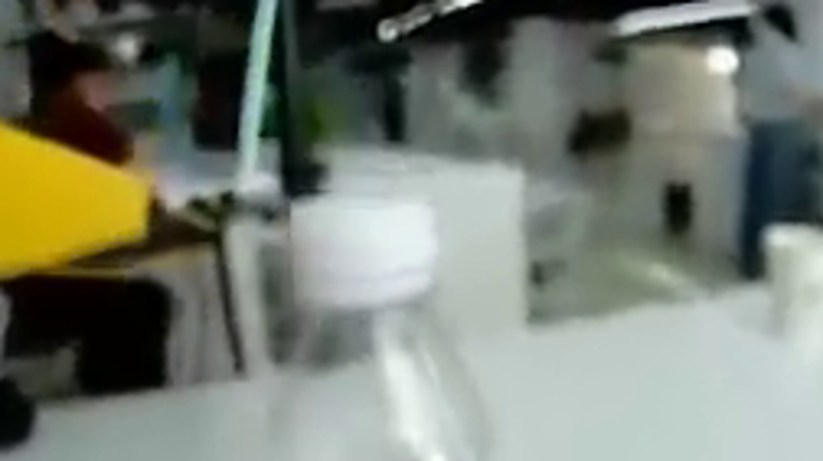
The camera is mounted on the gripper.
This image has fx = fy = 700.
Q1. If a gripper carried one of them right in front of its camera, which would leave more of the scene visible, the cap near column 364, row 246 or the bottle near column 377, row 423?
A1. the cap

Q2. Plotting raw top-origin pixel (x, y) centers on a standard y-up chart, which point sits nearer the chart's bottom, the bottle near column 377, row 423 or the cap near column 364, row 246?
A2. the cap

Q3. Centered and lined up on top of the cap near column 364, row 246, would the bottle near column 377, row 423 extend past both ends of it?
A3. yes

